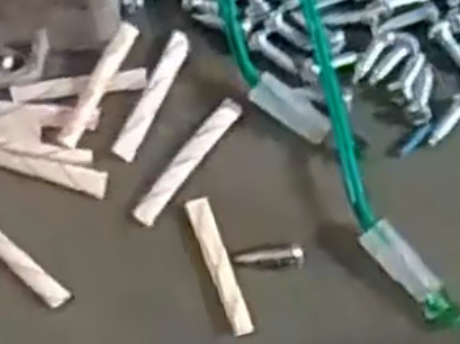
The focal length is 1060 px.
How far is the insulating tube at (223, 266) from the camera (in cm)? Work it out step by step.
Edge pixels: (194, 199), (244, 336)
Physical span ≈ 3.0 cm
Apparent span = √((244 − 194)² + (336 − 199)²) = 146 px
Distance from the camera = focal length × physical span / apparent span = 1060 × 3.0 / 146 = 21.8 cm
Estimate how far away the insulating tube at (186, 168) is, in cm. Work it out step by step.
Edge pixels: (235, 101), (137, 222)
Physical span ≈ 3.3 cm
Apparent span = √((235 − 137)² + (222 − 101)²) = 156 px
Distance from the camera = focal length × physical span / apparent span = 1060 × 3.3 / 156 = 22.4 cm
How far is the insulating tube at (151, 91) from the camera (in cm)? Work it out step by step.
Edge pixels: (185, 33), (120, 158)
Physical span ≈ 3.0 cm
Apparent span = √((185 − 120)² + (158 − 33)²) = 141 px
Distance from the camera = focal length × physical span / apparent span = 1060 × 3.0 / 141 = 22.6 cm
